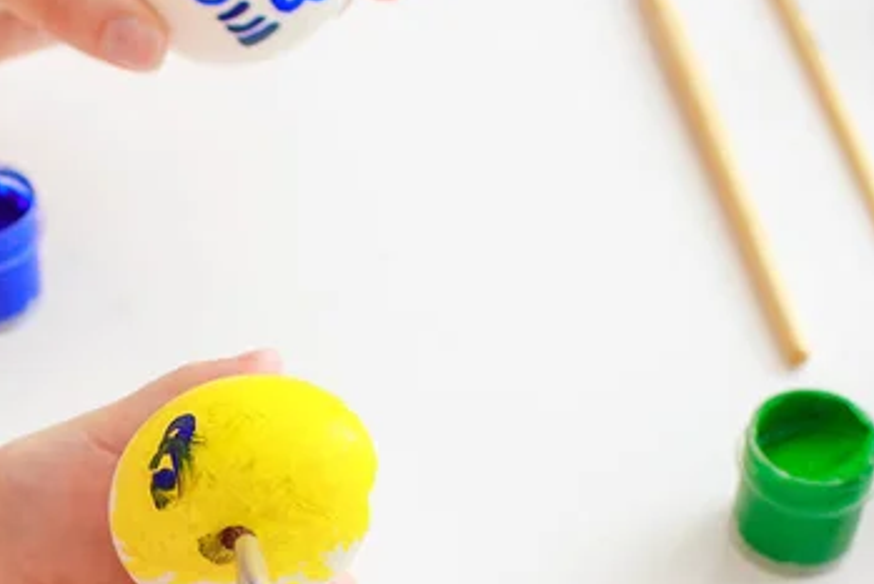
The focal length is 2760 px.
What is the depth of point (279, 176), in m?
0.712
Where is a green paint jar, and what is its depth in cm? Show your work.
Position in the image: (805, 479)
Edge pixels: (785, 567), (827, 394)
Apparent span = √((827 − 785)² + (567 − 394)²) = 178 px
True span ≈ 4.0 cm
Distance from the camera = focal length × true span / apparent span = 2760 × 4.0 / 178 = 62.0 cm
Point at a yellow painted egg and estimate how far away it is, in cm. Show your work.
Position in the image: (241, 487)
Edge pixels: (113, 540), (371, 442)
Apparent span = √((371 − 113)² + (540 − 442)²) = 276 px
True span ≈ 5.5 cm
Distance from the camera = focal length × true span / apparent span = 2760 × 5.5 / 276 = 55.0 cm
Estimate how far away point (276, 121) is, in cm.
72.5
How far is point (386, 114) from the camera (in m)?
0.726
